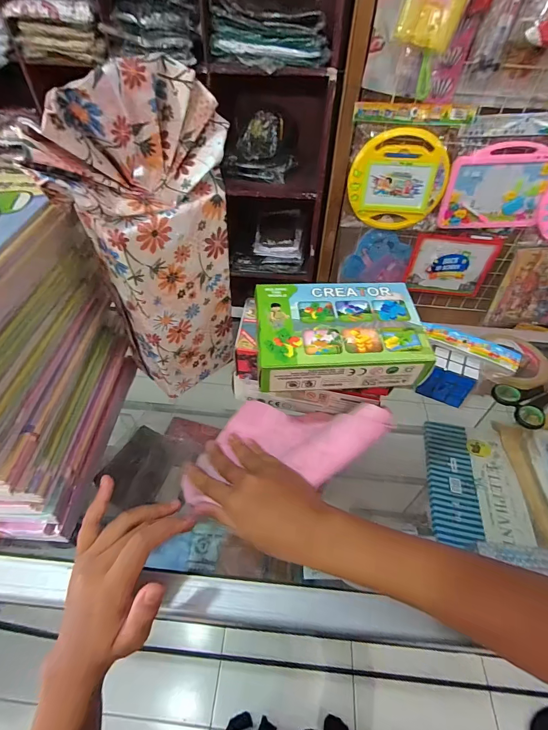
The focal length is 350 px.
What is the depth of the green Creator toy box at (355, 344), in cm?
32.9
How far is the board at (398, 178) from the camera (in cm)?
107.3
